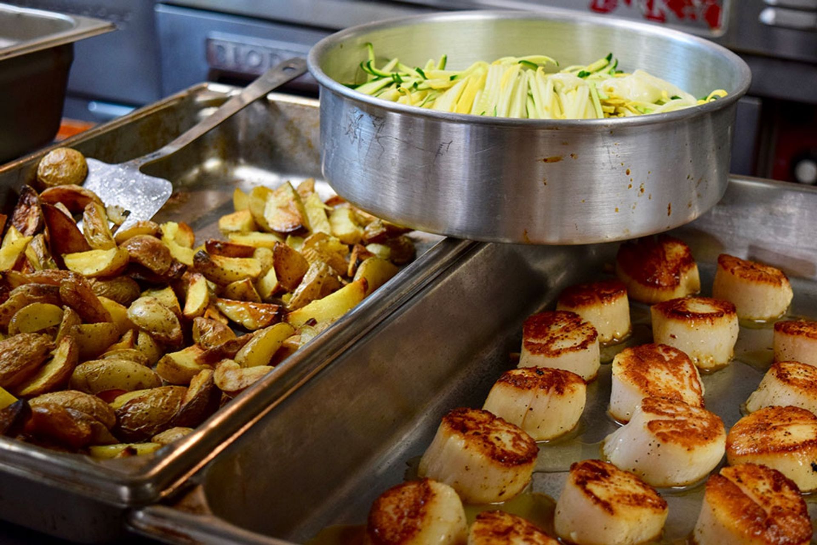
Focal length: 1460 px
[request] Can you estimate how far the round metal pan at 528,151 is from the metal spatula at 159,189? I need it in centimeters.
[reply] 29.3
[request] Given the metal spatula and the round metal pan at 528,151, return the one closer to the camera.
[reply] round metal pan
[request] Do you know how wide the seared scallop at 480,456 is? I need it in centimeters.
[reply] 4.6
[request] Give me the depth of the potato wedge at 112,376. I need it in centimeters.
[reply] 77.4
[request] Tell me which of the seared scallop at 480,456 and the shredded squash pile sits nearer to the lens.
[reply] seared scallop
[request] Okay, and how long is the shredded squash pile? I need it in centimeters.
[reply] 23.7
